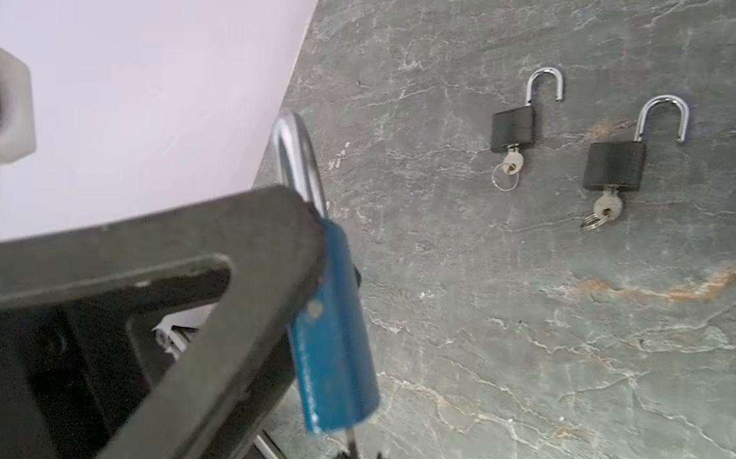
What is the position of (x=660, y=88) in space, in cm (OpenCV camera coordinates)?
(18.7, -8.5, 29.0)

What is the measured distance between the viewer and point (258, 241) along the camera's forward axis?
74mm

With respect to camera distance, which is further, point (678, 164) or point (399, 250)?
point (399, 250)

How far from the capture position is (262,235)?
0.07m

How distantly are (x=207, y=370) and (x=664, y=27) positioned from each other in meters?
0.35

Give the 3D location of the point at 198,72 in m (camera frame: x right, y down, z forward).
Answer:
(-0.217, -0.187, 0.564)

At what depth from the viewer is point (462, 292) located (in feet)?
1.15

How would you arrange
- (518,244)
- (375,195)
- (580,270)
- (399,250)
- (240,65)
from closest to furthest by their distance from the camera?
1. (580,270)
2. (518,244)
3. (399,250)
4. (375,195)
5. (240,65)

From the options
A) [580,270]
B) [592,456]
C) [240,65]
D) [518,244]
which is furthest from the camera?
[240,65]

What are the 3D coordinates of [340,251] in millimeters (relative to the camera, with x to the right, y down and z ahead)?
(-5, 4, 84)

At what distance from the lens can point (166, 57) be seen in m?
0.54

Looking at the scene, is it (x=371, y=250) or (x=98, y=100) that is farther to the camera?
(x=98, y=100)

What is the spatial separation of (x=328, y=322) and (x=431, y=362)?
0.962ft

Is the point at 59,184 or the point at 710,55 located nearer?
the point at 710,55

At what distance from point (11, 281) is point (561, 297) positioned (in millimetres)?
296

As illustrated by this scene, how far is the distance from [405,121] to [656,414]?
0.978 ft

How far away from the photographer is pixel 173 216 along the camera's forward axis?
0.249 feet

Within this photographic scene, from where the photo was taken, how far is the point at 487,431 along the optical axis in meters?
0.31

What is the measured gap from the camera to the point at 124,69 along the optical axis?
0.51 metres

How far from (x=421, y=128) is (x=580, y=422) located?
0.26m

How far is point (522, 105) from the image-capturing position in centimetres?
35.4

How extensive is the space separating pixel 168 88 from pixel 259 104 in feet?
0.40

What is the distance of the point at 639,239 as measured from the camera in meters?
0.28
